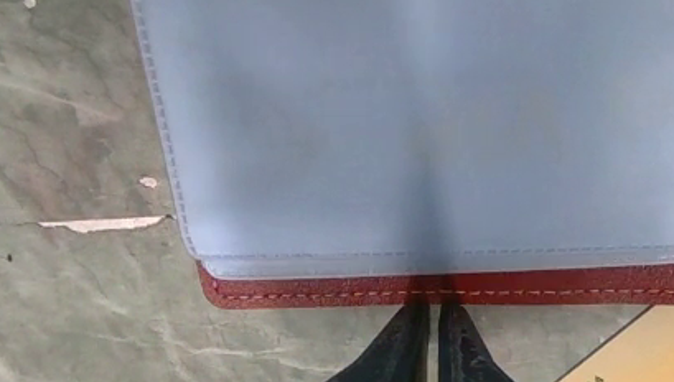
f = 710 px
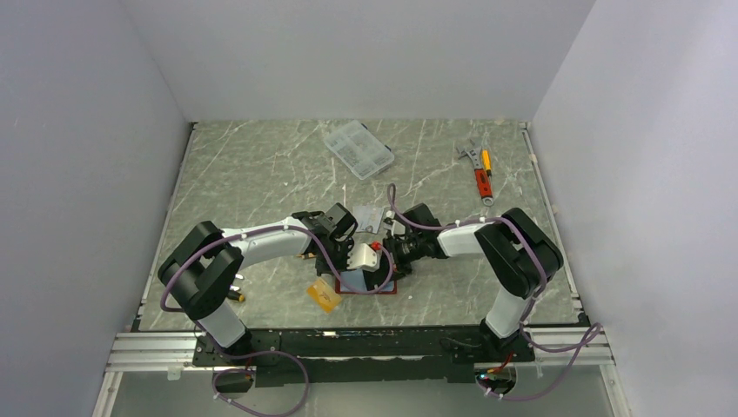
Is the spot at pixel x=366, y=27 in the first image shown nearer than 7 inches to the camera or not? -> yes
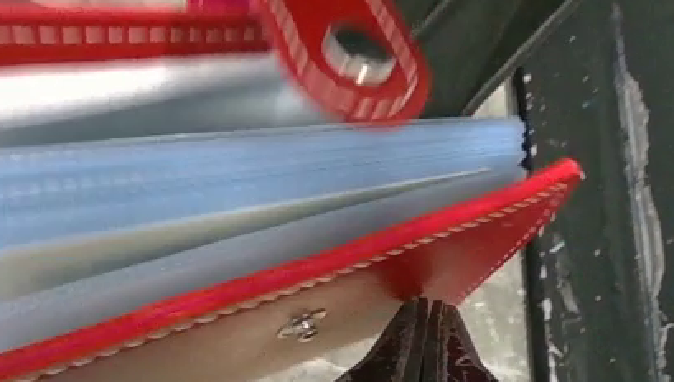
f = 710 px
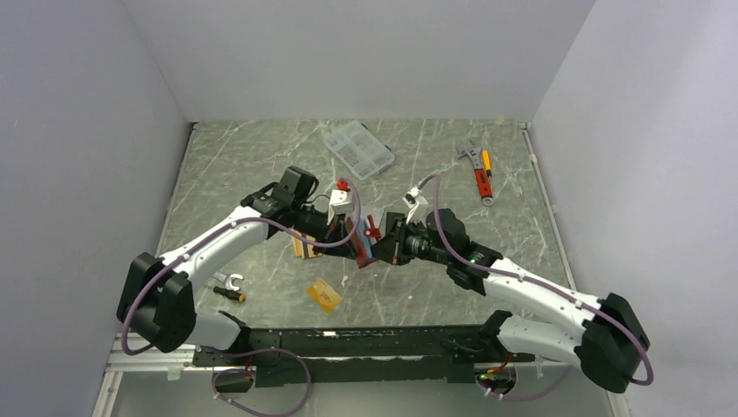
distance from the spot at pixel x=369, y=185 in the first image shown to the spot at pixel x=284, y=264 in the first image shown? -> ~0.9 inches
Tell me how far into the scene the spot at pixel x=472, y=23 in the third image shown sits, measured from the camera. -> Somewhere near 5.6 inches.
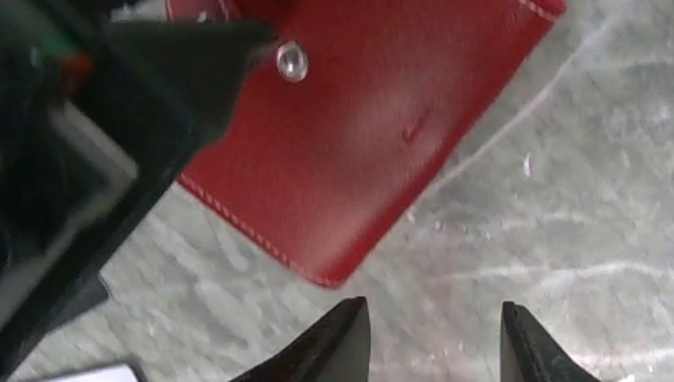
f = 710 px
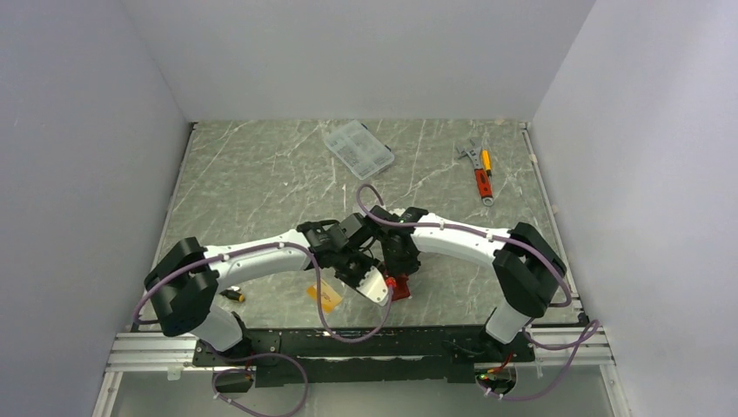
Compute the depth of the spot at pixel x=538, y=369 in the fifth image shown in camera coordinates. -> Depth: 3.9 inches.
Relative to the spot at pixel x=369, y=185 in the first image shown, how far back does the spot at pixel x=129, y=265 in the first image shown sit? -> Close to 1.2 inches.
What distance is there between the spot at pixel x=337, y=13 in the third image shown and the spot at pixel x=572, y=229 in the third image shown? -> The distance is about 11.2 inches.
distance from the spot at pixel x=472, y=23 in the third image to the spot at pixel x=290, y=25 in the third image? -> roughly 2.3 inches
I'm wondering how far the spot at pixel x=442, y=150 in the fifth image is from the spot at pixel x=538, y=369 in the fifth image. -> About 3.7 inches apart.
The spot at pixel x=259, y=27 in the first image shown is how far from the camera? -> The depth is 4.7 inches.
